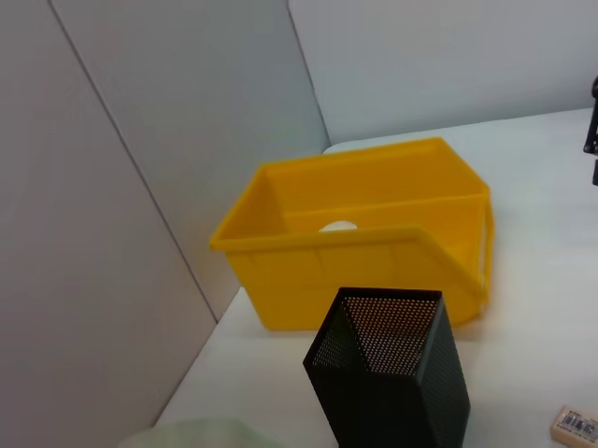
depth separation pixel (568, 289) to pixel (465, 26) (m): 0.264
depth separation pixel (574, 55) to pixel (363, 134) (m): 0.152
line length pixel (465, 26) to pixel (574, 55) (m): 0.139
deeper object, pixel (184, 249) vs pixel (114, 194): pixel (184, 249)
